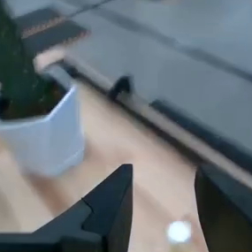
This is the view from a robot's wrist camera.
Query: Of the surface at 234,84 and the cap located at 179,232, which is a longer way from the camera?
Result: surface at 234,84
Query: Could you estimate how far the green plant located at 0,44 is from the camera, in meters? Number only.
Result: 0.36
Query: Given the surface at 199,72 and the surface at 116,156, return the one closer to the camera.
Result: surface at 116,156
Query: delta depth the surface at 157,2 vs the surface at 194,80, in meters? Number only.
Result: 1.14
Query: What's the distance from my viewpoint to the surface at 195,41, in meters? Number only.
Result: 2.55
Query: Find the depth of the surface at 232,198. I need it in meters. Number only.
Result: 0.07
